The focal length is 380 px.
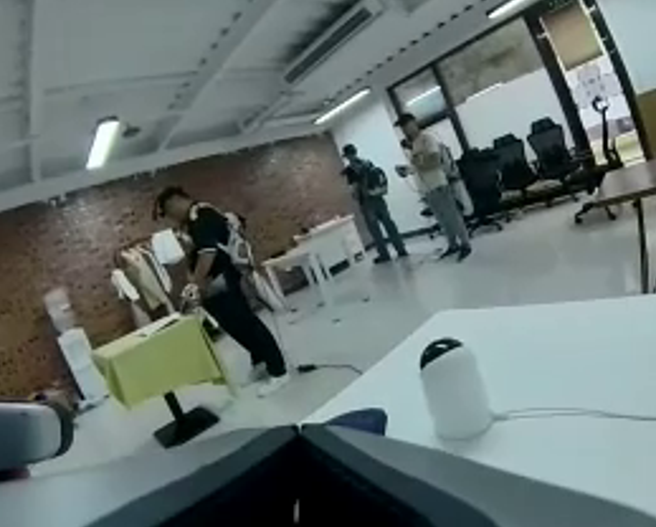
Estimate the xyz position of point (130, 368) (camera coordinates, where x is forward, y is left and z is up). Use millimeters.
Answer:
(1975, 1108, -606)

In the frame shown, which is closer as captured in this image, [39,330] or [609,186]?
[609,186]

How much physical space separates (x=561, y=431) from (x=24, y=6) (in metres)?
2.927

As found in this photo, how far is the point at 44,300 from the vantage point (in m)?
3.680

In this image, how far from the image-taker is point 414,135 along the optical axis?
394.5 cm

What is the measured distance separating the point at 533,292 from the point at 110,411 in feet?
12.504

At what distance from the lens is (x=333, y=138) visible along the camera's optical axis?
5.392 m

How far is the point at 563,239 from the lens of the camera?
3187 millimetres

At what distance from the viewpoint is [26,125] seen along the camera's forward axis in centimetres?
283.9

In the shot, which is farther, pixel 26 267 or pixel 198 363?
pixel 26 267

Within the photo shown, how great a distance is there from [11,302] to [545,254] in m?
5.472

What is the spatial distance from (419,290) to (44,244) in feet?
13.841

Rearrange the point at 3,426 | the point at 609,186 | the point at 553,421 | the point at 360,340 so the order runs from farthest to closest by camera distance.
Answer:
the point at 360,340
the point at 609,186
the point at 553,421
the point at 3,426

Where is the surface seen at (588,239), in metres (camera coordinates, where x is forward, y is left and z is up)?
(2.922, -2.214, 0.182)

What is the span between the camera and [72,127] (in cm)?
335.9

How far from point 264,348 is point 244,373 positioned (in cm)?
63.4

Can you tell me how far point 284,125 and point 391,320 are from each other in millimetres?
3278

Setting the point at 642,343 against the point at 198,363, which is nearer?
the point at 642,343

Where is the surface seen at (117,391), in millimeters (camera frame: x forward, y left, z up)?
(1958, 1188, -744)

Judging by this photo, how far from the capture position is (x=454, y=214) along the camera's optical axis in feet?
12.955

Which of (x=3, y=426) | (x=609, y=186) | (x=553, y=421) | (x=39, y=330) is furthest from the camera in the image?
(x=39, y=330)

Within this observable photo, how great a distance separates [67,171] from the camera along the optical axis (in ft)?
13.248

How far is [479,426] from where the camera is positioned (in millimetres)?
408
